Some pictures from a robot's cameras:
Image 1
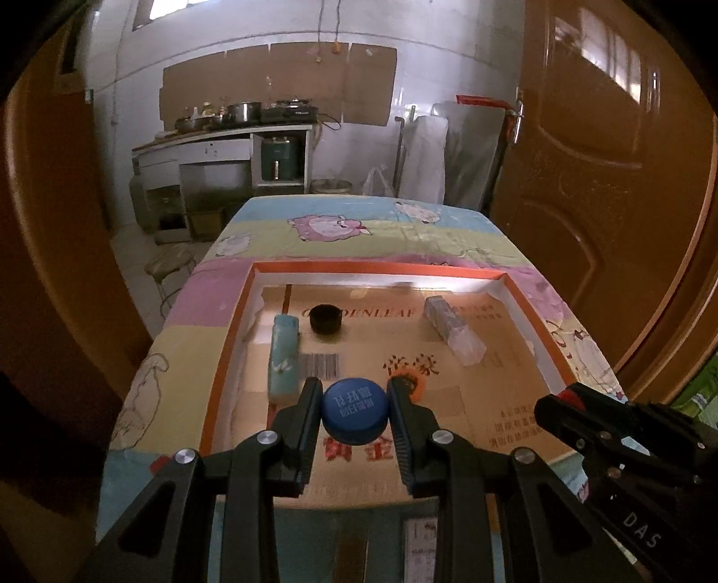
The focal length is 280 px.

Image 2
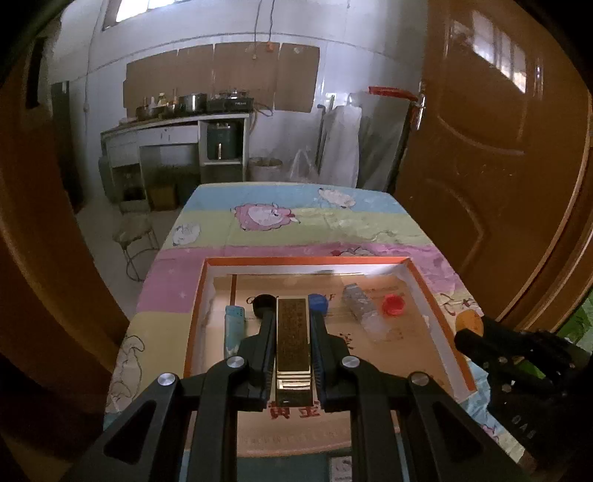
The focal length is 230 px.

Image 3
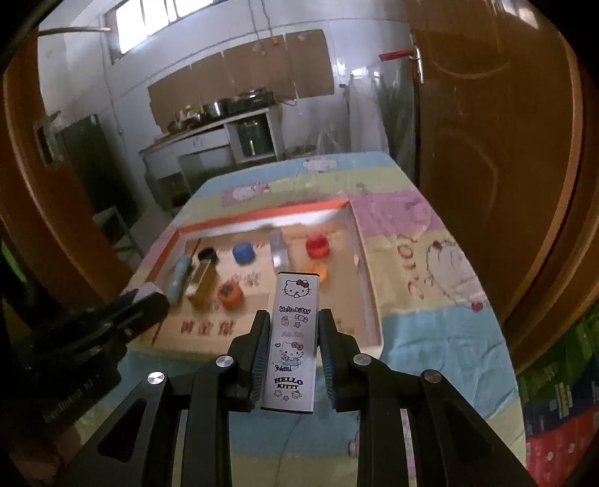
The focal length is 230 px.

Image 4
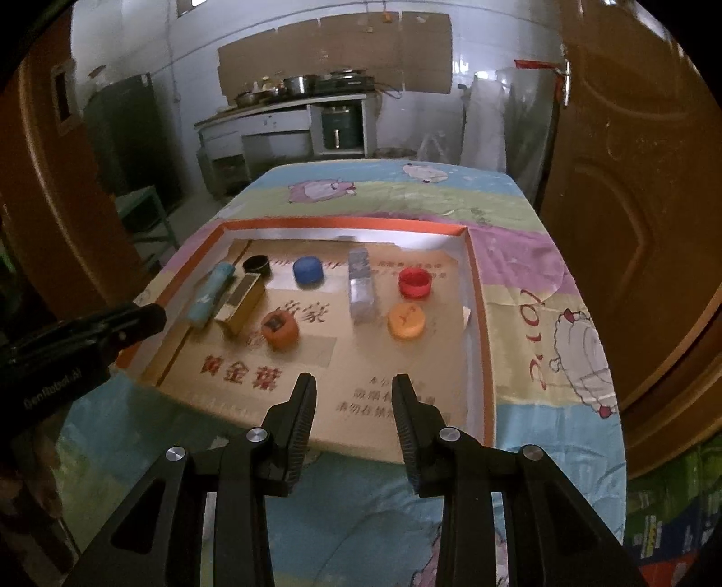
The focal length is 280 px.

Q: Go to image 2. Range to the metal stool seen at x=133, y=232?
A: 96.9cm
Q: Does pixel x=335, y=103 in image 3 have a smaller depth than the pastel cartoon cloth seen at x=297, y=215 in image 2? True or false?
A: False
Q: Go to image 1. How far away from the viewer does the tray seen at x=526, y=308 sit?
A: 26.9cm
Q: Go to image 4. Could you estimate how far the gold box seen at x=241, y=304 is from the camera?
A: 23.3cm
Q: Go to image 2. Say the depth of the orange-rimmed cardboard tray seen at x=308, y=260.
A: 30.6cm
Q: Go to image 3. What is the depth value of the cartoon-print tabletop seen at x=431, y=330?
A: 19.2cm
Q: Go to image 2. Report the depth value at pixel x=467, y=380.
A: 17.9cm
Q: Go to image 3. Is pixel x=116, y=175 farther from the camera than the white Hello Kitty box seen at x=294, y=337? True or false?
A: True
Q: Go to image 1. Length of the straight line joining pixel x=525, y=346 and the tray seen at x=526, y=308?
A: 4.4cm
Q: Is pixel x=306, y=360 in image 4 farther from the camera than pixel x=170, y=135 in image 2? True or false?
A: False
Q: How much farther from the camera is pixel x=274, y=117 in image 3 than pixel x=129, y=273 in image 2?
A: 41.9cm
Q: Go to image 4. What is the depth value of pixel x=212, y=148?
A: 154.9cm
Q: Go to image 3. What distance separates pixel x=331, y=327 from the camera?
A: 10.2cm
